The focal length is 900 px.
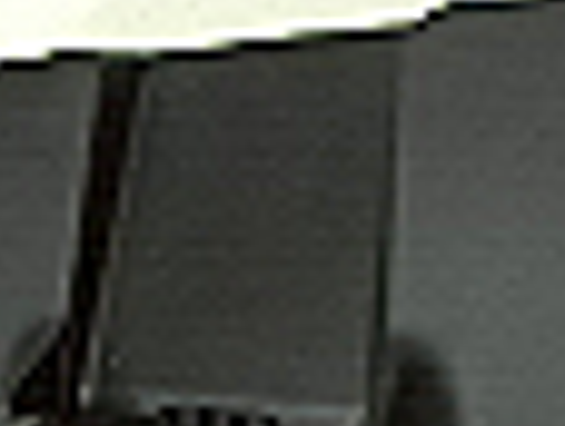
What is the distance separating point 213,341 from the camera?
20.60 inches

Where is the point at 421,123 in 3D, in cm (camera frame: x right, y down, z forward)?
(7.0, -4.6, 48.4)

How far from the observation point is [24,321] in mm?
536

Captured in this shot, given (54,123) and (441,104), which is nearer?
(441,104)

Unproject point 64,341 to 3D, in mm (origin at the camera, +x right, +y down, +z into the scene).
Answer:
(-132, 78, 527)

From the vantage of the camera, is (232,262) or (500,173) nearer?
(500,173)

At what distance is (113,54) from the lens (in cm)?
60.0

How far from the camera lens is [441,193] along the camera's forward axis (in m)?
0.47

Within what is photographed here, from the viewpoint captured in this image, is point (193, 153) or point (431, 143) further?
point (193, 153)

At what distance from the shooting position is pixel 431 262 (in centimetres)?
46.2

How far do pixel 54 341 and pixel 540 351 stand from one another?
0.885 ft

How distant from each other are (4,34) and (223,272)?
20.54 inches

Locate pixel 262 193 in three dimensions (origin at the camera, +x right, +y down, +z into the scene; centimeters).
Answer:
(-1.3, -1.2, 54.8)

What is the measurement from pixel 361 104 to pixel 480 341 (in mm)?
169

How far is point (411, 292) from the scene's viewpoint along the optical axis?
1.510 feet

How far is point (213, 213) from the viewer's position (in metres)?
0.55

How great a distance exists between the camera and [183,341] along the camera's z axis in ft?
1.74

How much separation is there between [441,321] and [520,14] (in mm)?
163

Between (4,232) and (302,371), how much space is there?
0.700ft

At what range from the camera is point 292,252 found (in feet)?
1.73

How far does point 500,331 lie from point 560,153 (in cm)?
9.2
